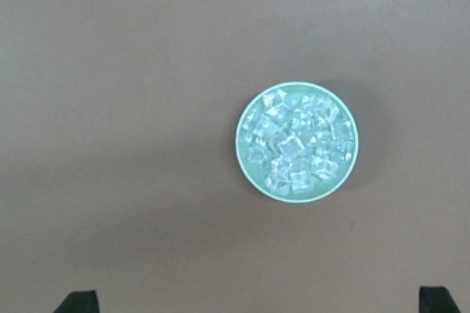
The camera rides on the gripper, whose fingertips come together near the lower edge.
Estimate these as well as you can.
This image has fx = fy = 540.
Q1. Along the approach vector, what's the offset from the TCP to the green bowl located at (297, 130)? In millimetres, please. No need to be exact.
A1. About 446 mm.

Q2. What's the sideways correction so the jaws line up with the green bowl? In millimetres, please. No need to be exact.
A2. Right by 17 mm.

